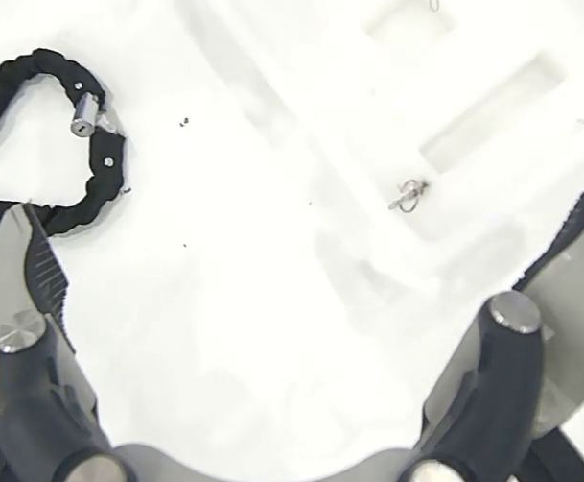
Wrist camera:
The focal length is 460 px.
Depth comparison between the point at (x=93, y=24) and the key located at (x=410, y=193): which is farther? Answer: Farther: the point at (x=93, y=24)
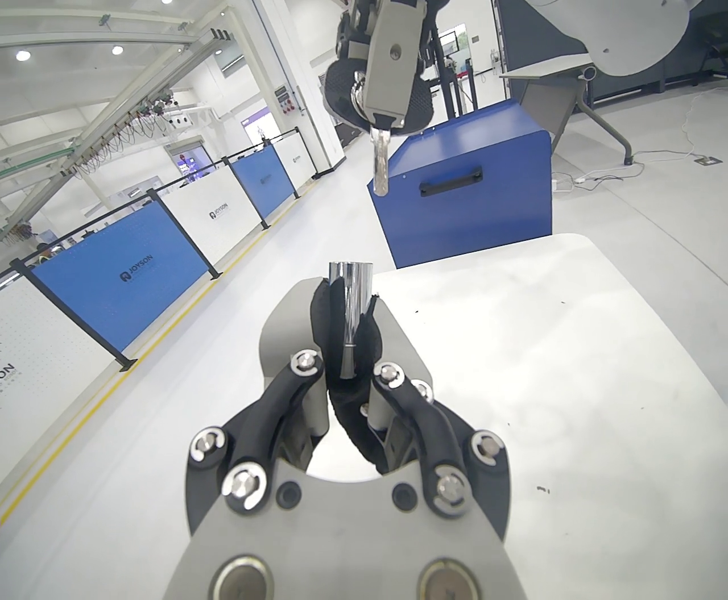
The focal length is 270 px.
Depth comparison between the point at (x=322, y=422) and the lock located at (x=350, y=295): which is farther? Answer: Farther: the lock located at (x=350, y=295)
